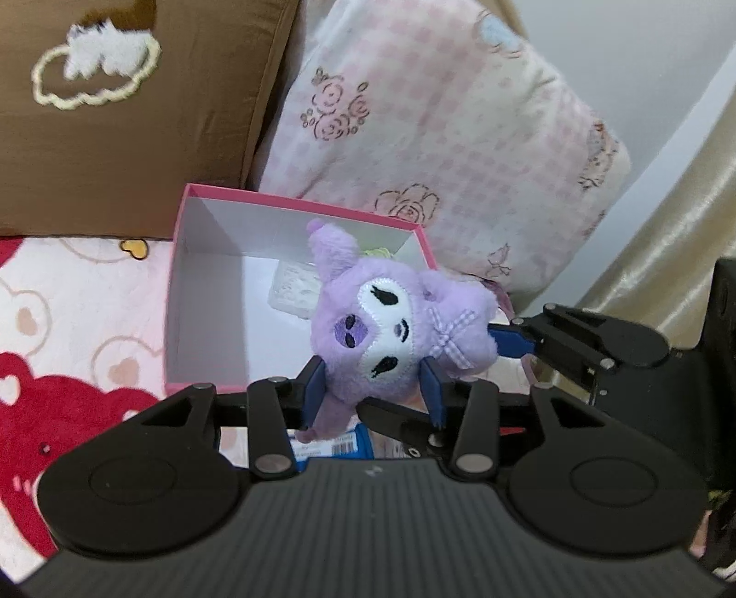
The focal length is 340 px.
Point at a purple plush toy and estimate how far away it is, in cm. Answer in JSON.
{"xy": [382, 316], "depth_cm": 15.8}
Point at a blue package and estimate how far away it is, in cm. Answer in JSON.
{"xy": [353, 445], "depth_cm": 33.5}
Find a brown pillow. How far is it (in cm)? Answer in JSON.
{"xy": [108, 169], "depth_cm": 26.2}
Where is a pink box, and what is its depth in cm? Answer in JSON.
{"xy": [226, 337], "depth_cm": 35.1}
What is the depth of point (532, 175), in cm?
45.4
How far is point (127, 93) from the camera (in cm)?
22.4
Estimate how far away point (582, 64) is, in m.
0.469
